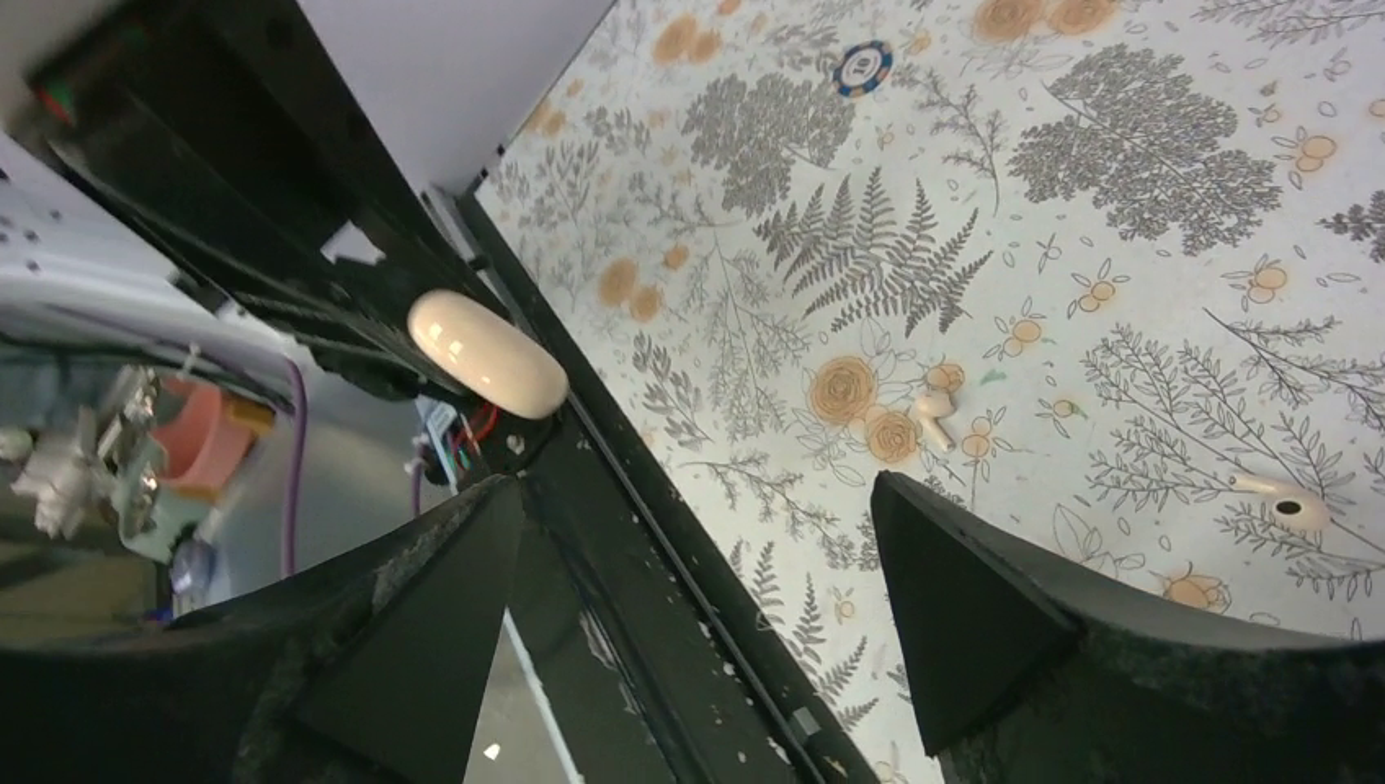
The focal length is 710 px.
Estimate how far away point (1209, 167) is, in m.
0.314
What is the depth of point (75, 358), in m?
0.681
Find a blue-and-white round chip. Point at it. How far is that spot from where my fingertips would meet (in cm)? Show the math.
Where the fingertips would meet: at (695, 487), depth ~ 14.9 cm
Blue-and-white round chip: at (861, 69), depth ~ 44.9 cm
Forward = object depth - fingertip depth = 44.9 - 14.9 = 30.0 cm
Right of the fingertips ~ 10.4 cm
Down from the fingertips ~ -22.9 cm
Total distance = sqrt(forward**2 + right**2 + down**2) = sqrt(30.0**2 + 10.4**2 + (-22.9)**2) = 39.1 cm
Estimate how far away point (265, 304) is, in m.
0.235
